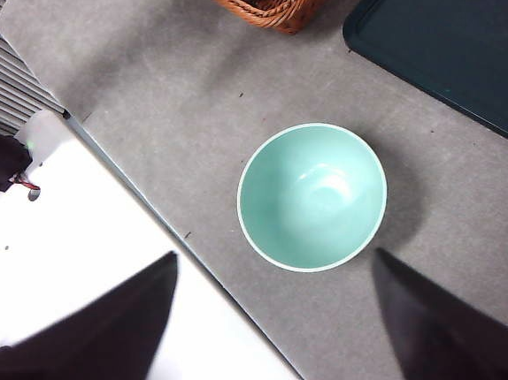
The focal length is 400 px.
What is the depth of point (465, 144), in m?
0.337
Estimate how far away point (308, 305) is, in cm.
33.9
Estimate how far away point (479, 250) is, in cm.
30.7
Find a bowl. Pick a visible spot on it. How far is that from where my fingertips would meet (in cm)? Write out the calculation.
Where the fingertips would meet: pixel (277, 262), depth ≈ 12.3 cm
Bowl: pixel (311, 197), depth ≈ 36.5 cm
Ahead = object depth − fingertip depth = 36.5 − 12.3 = 24.2 cm
Right of the fingertips ≈ 3.3 cm
Down from the fingertips ≈ -0.1 cm
Total distance = √(ahead² + right² + down²) = √(24.2² + 3.3² + (-0.1)²) = 24.4 cm
